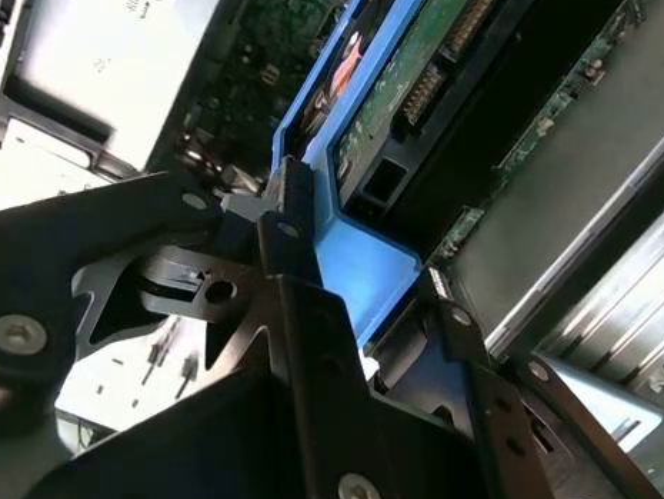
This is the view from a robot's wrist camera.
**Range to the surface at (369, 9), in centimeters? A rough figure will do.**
20 cm.

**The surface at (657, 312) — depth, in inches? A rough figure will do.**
22 in.

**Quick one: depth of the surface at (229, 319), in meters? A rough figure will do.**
0.11 m.

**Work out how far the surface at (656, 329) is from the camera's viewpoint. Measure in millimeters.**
566 mm.

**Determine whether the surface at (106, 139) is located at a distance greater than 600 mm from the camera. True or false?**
False.

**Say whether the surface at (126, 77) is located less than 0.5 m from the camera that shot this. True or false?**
True.

